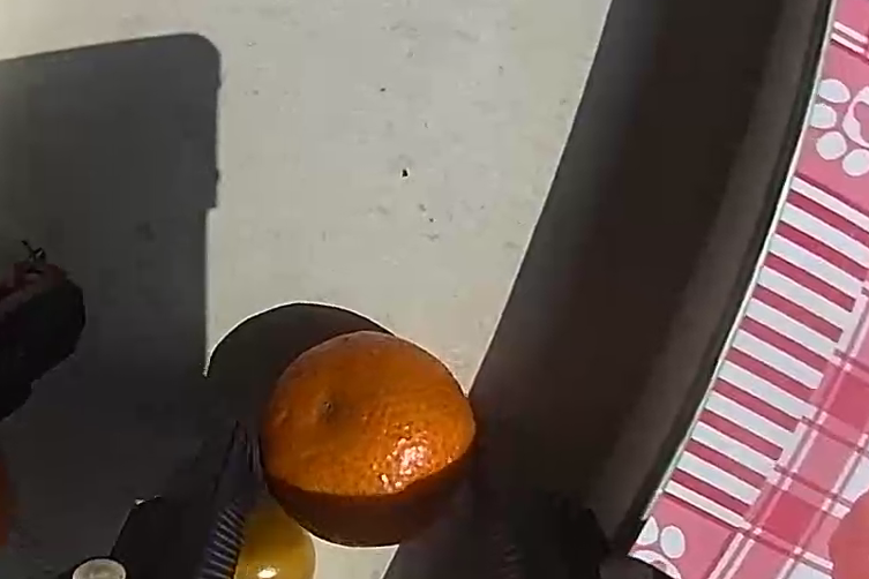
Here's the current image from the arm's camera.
> How far away does the larger orange fruit located at [366, 425] sit from the point where this was shot (cm)? Just the number.
10.8
> I'm about to grab the larger orange fruit located at [366, 425]. How wide is it (cm)? Just the number.
3.4
